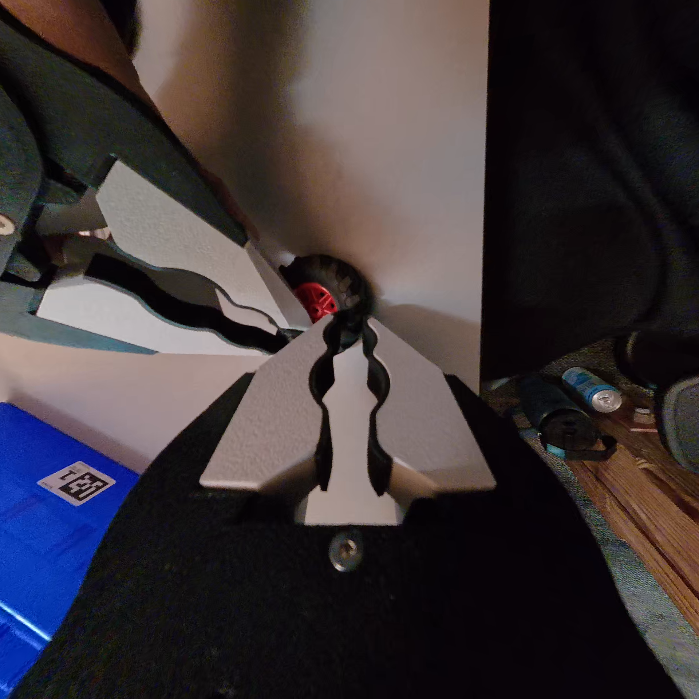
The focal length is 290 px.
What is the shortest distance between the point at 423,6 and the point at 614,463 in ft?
2.546

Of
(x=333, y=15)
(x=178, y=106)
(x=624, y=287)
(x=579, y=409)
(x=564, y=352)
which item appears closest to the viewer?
(x=333, y=15)

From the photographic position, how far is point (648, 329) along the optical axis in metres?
0.220

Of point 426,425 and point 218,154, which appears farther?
point 218,154

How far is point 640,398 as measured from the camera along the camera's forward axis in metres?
0.734

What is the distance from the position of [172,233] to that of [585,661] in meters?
0.135

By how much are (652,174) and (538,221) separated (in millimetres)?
53

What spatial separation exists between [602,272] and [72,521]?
1.306ft

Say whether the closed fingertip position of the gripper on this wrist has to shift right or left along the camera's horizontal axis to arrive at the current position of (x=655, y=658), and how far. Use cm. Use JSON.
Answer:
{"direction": "right", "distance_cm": 4.5}

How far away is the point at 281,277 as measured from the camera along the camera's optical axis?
13.3cm

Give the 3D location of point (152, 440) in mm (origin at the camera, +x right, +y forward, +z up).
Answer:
(-164, 244, -75)

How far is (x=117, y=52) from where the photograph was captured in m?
0.094

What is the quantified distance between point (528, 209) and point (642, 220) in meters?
0.065

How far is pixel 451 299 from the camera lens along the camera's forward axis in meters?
0.158

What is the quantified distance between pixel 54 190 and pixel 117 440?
0.245 meters

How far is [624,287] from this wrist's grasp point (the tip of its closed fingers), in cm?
19.2

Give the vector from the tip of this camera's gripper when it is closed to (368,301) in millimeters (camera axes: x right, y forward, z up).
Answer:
(11, 15, 13)

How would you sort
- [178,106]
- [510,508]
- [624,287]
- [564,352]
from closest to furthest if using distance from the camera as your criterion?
1. [510,508]
2. [178,106]
3. [624,287]
4. [564,352]

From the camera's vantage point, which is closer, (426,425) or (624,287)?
(426,425)

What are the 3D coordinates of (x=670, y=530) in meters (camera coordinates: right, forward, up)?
(0.495, 0.453, -0.280)

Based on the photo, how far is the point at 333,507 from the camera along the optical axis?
8.35 inches

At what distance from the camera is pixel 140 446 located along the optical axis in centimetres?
25.0

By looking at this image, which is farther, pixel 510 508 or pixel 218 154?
pixel 218 154

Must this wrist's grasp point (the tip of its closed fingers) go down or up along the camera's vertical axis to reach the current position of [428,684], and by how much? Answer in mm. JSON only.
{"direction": "down", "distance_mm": 57}

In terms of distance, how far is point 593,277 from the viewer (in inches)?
7.69

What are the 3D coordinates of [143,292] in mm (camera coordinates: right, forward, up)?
(-80, 114, 22)

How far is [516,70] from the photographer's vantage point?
0.141 m
